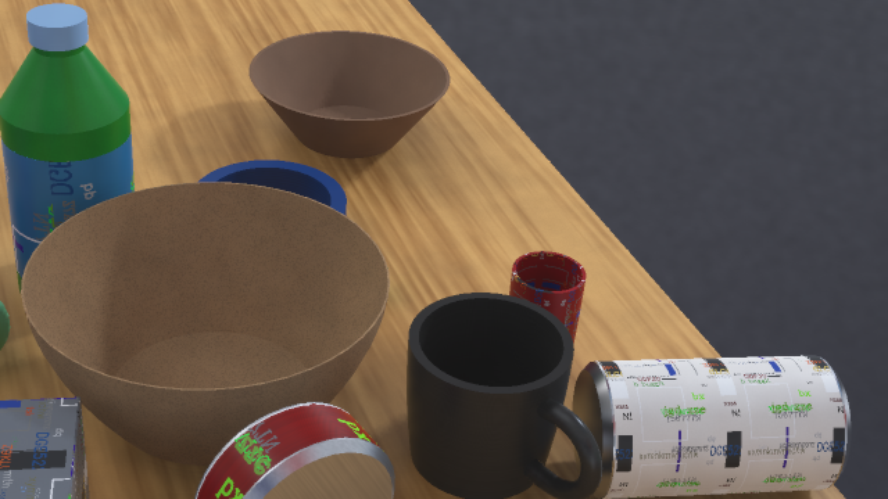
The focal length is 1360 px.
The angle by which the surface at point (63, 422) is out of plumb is 90°.
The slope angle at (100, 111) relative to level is 58°.
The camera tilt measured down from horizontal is 33°.
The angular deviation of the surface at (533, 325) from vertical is 1°.
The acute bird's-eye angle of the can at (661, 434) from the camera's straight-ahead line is 79°.
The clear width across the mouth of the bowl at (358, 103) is 13.2 centimeters.
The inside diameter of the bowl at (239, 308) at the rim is 17.5 centimeters.
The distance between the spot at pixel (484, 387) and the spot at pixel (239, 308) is 18.9 centimeters.
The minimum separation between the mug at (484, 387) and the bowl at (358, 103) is 22.9 centimeters.
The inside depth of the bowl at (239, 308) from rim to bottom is 7.5 centimeters.
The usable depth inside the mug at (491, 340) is 6.3 centimeters.
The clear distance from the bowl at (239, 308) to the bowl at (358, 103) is 14.5 centimeters.
